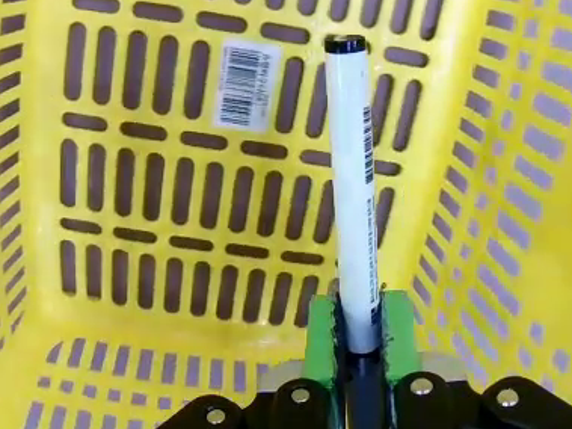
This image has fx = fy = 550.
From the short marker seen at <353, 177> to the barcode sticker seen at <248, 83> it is 0.123 metres.
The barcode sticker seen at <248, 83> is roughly 0.024 metres across.
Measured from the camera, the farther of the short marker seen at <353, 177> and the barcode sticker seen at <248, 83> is the barcode sticker.
